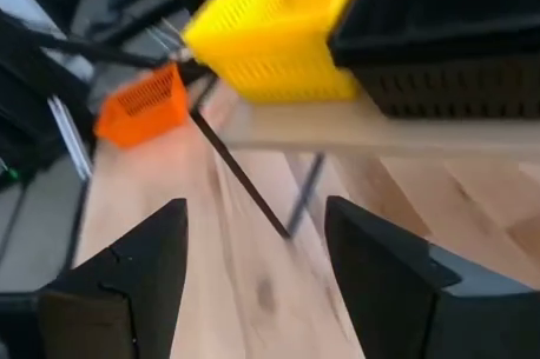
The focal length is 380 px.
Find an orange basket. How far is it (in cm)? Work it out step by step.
Pixel: (160, 111)
Opposite edges: (95, 133), (184, 89)
Apparent size = sqrt((184 - 95)**2 + (133 - 89)**2) = 99 px
True size ~ 17.0 cm
Distance from the camera = focal length * true size / apparent size = 380 * 17.0 / 99 = 65.3 cm
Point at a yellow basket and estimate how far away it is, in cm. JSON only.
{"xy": [257, 31], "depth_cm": 23.1}
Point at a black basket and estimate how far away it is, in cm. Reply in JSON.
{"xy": [461, 40], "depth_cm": 15.2}
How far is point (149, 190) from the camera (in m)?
0.57
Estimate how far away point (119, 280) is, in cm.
6.0
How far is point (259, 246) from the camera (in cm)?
39.9
